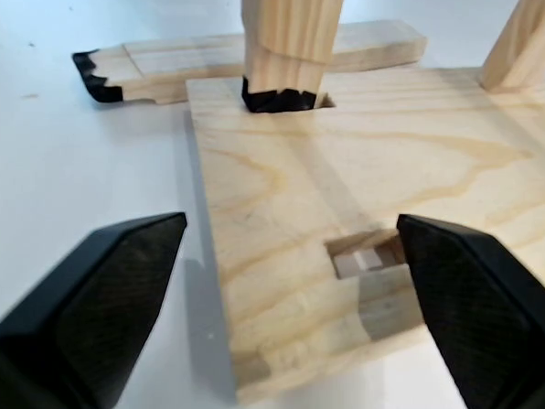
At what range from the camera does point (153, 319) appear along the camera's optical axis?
7.9 cm

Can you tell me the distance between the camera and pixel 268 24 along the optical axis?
0.116 meters

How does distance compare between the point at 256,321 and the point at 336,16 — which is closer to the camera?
the point at 256,321

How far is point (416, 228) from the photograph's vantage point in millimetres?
83

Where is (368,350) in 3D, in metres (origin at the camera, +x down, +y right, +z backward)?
(0.043, 0.028, -0.079)

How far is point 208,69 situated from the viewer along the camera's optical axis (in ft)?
0.555

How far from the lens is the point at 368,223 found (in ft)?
0.334

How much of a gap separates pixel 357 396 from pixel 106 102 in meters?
0.185

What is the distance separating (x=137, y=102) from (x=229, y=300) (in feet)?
0.446

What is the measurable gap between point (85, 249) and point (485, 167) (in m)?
0.154

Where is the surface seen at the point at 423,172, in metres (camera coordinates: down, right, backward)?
(-0.014, 0.067, -0.120)

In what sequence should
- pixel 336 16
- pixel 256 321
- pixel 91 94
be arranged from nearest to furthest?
pixel 256 321
pixel 336 16
pixel 91 94

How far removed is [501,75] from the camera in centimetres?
15.9

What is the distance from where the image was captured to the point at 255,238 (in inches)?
3.74

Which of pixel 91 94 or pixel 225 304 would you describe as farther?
pixel 91 94

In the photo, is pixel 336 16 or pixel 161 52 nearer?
pixel 336 16

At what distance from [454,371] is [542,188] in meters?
0.106

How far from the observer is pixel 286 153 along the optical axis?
0.395 feet

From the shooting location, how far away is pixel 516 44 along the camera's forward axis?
148 mm

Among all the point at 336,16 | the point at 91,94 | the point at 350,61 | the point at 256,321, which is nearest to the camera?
the point at 256,321

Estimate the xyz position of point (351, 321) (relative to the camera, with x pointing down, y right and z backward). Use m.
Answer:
(0.035, 0.024, -0.081)

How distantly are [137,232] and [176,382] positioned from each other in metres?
0.050

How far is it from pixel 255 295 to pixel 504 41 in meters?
0.195
